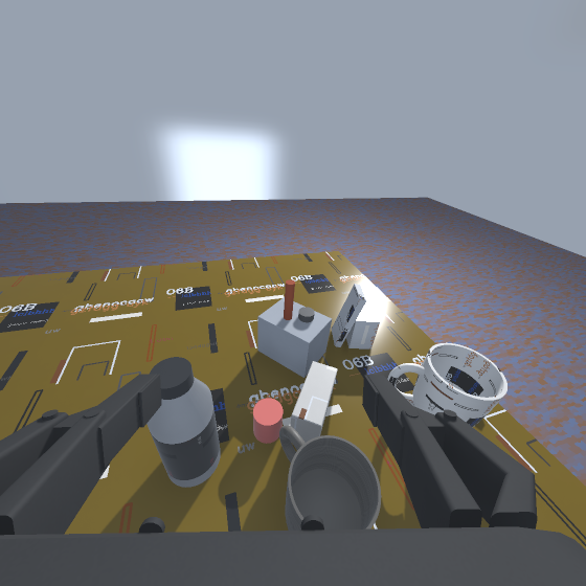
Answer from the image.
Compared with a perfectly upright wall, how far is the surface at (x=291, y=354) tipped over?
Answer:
0°
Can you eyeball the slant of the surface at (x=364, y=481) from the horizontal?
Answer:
89°
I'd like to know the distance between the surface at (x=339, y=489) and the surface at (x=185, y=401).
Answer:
176 millimetres
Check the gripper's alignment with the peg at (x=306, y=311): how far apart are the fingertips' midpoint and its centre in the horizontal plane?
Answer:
208 millimetres
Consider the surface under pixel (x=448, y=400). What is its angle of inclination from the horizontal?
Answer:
88°
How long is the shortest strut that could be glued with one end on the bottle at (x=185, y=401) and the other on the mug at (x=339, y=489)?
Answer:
60 millimetres
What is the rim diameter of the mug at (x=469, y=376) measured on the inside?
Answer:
71 millimetres
